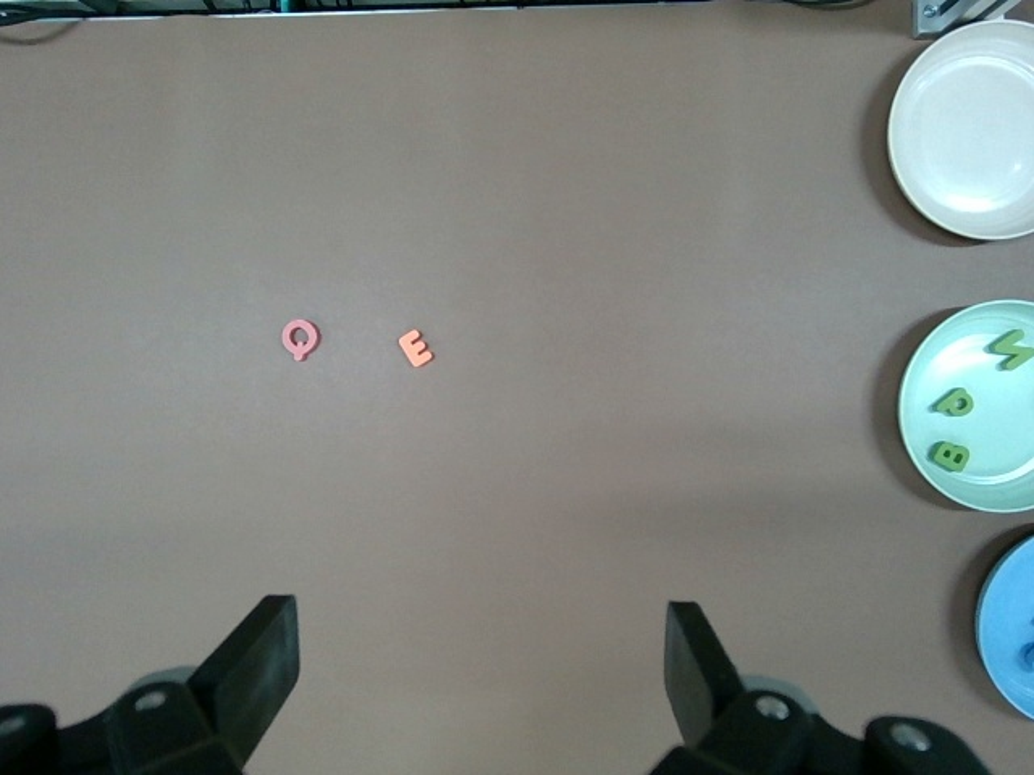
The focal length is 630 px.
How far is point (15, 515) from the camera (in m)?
0.598
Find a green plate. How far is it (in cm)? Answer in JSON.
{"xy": [966, 386], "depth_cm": 59.5}
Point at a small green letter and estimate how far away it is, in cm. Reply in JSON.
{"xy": [949, 456], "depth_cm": 59.0}
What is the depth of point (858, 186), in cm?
59.6
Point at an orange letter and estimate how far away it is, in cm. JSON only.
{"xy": [414, 347], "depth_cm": 59.1}
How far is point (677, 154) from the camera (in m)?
0.594
